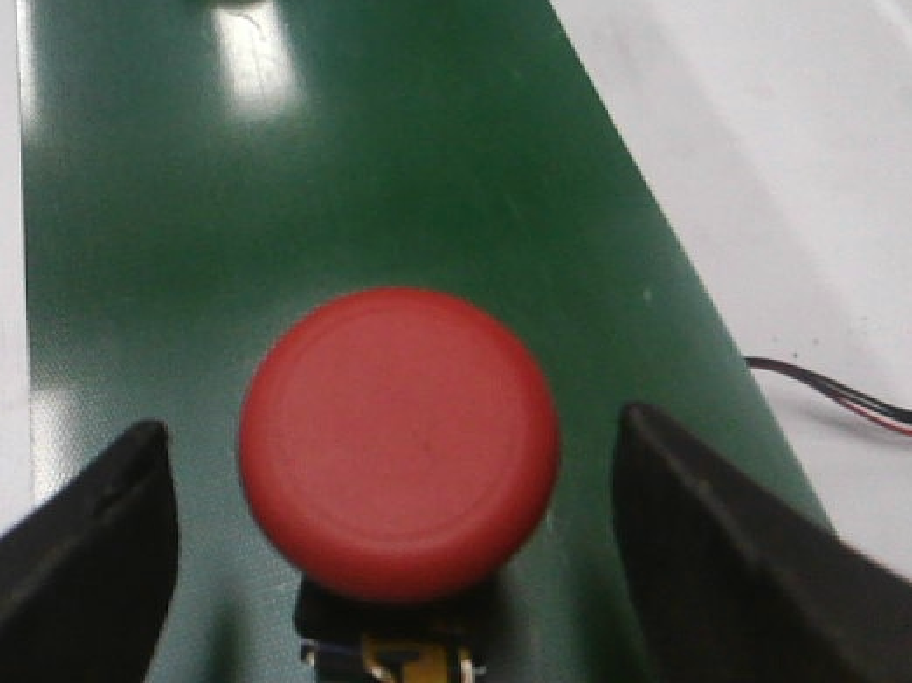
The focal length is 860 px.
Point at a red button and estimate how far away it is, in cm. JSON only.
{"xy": [400, 425], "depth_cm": 11.0}
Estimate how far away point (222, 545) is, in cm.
16.6
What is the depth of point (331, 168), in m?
0.215
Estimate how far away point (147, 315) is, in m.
0.194
